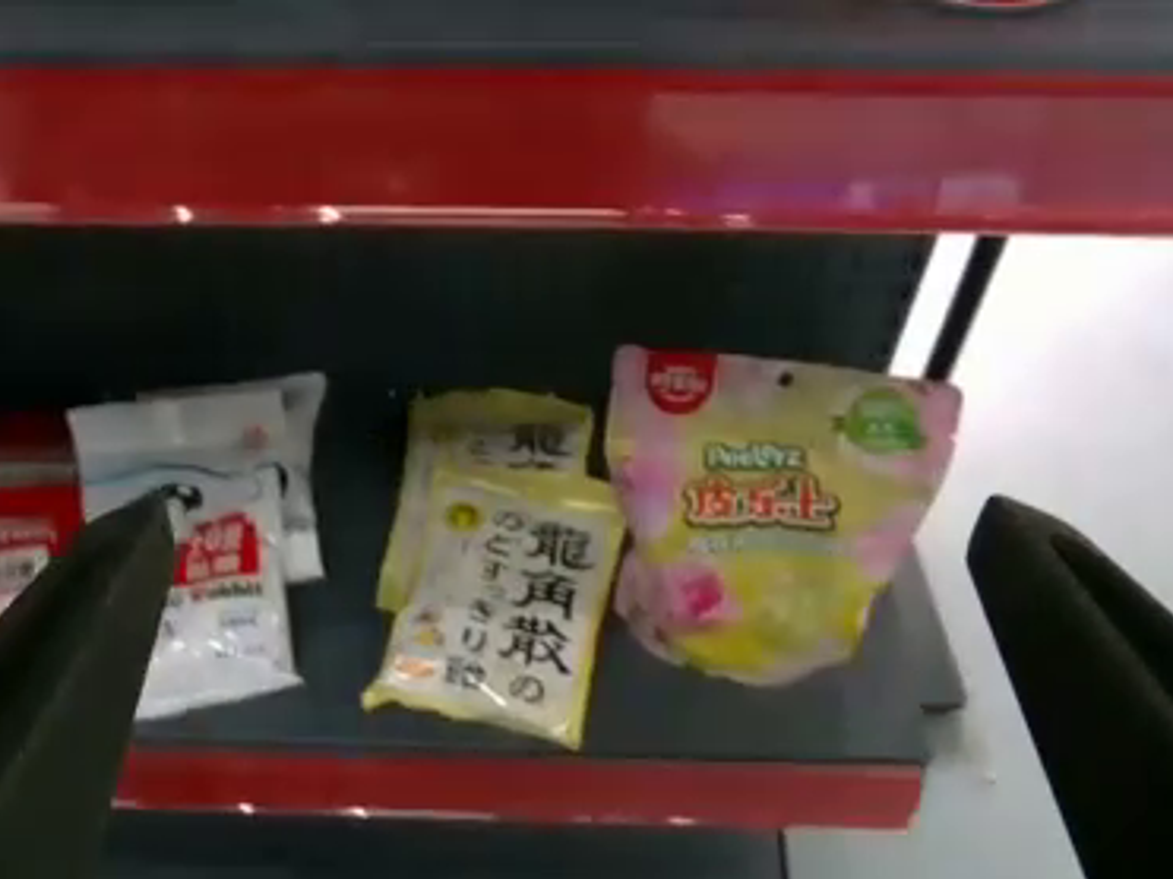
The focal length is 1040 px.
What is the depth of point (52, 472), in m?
0.71
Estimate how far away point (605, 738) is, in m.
0.62
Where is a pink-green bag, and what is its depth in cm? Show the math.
Position in the image: (773, 516)
Opposite edges: (620, 506), (912, 537)
Span in pixels = √((912 − 620)² + (537 − 506)²) = 294 px
Actual span ≈ 15.7 cm
Depth = focal length × actual span ÷ span in pixels = 1040 × 15.7 ÷ 294 = 55.5 cm
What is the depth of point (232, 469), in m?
0.69
